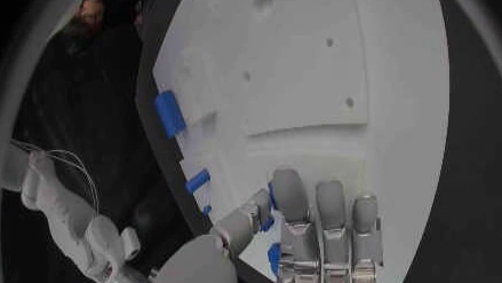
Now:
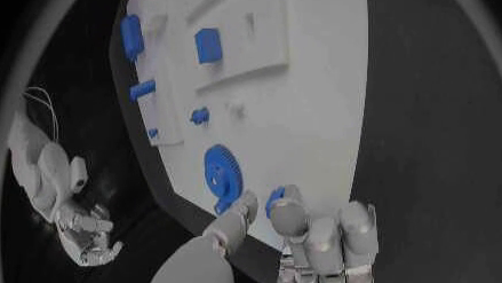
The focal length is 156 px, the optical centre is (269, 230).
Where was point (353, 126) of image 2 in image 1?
[402, 269]
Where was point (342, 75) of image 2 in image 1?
[401, 240]
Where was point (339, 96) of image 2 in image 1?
[395, 252]
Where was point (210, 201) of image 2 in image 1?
[267, 269]
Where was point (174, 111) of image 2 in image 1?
[231, 201]
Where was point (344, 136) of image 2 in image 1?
[394, 273]
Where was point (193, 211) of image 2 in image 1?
[244, 265]
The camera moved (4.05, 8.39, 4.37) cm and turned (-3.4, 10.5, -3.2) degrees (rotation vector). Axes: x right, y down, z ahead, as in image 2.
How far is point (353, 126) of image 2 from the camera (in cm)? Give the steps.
In image 1: (402, 269)
Lens distortion: too large to triangulate
Depth by eye ≈ 8.8 cm
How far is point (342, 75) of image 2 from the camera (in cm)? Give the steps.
In image 1: (401, 240)
Lens distortion: too large to triangulate
Depth by eye ≈ 7.3 cm
